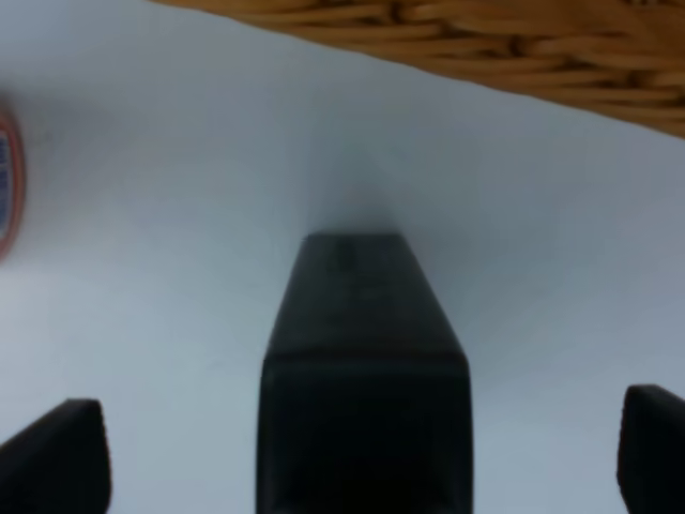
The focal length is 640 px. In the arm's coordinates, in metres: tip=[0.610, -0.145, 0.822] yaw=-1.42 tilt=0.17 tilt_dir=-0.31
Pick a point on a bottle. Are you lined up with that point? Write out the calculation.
Bottle: at (359, 353)
Going straight down, the gripper lands at: (368, 428)
Error right in the picture ≈ -0.003 m
Error up in the picture ≈ 0.021 m
Picture right, in the arm's axes = (cos(yaw), sin(yaw)) = (cos(-1.42), sin(-1.42)) = (0.150, -0.989)
Picture up, in the arm's axes = (-sin(yaw), cos(yaw)) = (0.989, 0.150)
Move = error right · picture right + error up · picture up = -0.003 · (0.150, -0.989) + 0.021 · (0.989, 0.150) = (0.020, 0.006) m
Goal = tip + move = (0.610, -0.145) + (0.020, 0.006) = (0.630, -0.139) m
Distance to move = √(0.020² + 0.006²) = 0.021 m
Lined up (within 0.02 m)? 0.021 ≥ 0.02, so no
